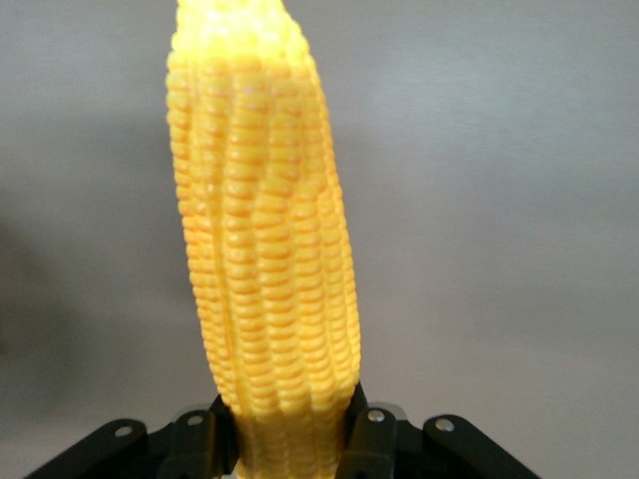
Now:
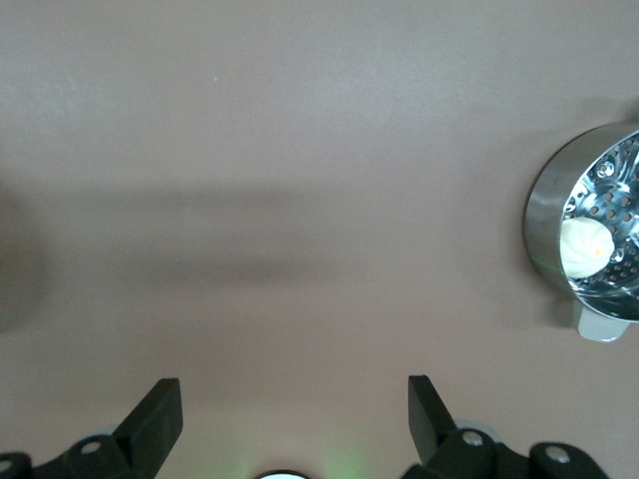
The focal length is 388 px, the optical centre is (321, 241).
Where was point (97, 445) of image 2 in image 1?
on the gripper
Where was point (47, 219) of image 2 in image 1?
[75, 296]
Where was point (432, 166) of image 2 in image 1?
out of view
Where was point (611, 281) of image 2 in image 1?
out of view
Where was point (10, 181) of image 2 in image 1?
[23, 233]
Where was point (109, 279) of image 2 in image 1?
[159, 393]
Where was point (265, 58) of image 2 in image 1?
[490, 88]
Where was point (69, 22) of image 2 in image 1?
out of view
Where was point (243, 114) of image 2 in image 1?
[427, 178]
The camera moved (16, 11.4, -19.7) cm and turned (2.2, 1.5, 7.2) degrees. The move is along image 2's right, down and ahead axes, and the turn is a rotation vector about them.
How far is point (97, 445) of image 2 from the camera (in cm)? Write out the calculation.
Match in image 1: it moves with the camera, so can't triangulate
Depth ≈ 10.3 cm
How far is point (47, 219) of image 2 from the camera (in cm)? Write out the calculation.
Match in image 1: (75, 296)
Lens distortion: small
With the camera's turn undone = (75, 296) rotated by (-2.2, -1.5, -7.2) degrees = (69, 344)
Shift in y = 344 − 219 = 125 px
Pixels from centre = 344 − 241 = 103 px
Depth = (focal length × move down − pixels from centre × move ahead) ÷ shift = (388 × 11.4 − 103 × (-19.7)) ÷ 125 = (4423.2 − (-2029.1)) ÷ 125 = 6452.3 ÷ 125 = 51.6 cm
